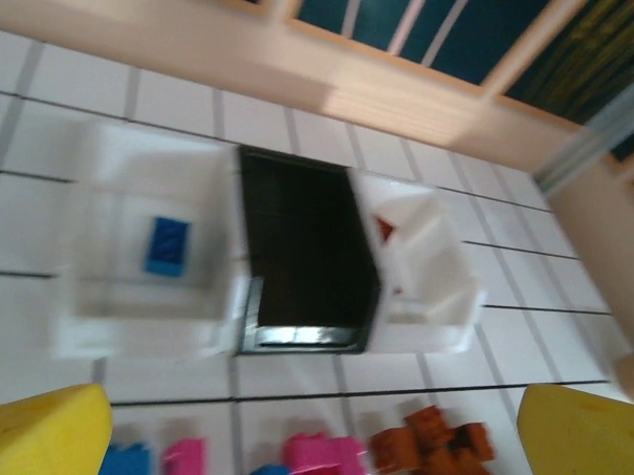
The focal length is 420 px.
Q: Counting the blue lego at <166, 257> and the orange-brown brick at <396, 455>, how many lie further right in the image than the orange-brown brick at <396, 455>: one or none?
A. none
B. one
A: A
Q: Would cropping away the left half of the photo leave the blue lego at <166, 257> in it?
A. no
B. yes
A: A
Q: If a horizontal line sweeps up the photo from its bottom edge, which would it touch first, the orange-brown brick at <396, 455> or the blue lego at <166, 257>?
A. the orange-brown brick
B. the blue lego
A: A
